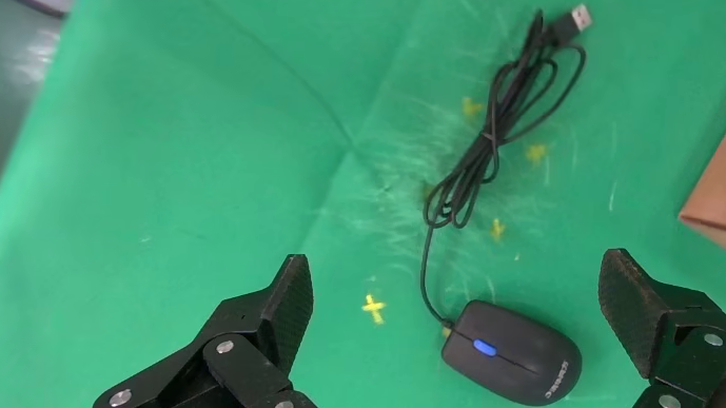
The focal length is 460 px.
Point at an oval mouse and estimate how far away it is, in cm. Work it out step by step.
Location: (512, 353)
Edge pixels: (442, 320), (574, 386)
Span in pixels = √((574 - 442)² + (386 - 320)²) = 148 px
Physical span ≈ 10.4 cm
Distance from the camera = focal length · physical span / span in pixels = 460 · 10.4 / 148 = 32.3 cm
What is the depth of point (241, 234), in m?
0.274
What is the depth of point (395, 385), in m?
0.325
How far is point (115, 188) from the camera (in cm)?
25.1
